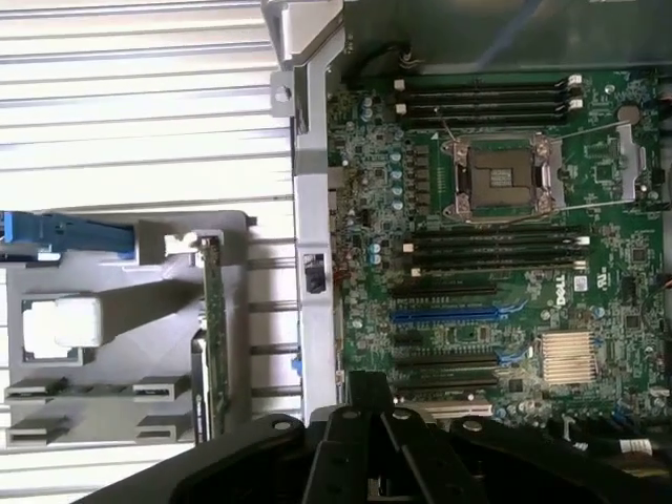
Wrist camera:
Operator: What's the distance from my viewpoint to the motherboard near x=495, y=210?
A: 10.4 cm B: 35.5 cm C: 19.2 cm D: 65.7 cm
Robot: B
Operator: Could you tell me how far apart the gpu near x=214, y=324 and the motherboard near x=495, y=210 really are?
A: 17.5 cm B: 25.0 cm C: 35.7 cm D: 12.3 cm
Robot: B
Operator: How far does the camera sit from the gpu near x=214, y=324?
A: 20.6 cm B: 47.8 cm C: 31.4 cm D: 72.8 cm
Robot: C
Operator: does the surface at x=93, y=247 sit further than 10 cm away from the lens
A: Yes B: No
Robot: A
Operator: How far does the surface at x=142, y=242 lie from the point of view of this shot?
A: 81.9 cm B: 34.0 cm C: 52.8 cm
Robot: B
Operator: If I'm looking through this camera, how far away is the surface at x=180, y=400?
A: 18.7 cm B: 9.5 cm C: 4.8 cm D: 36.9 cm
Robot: D
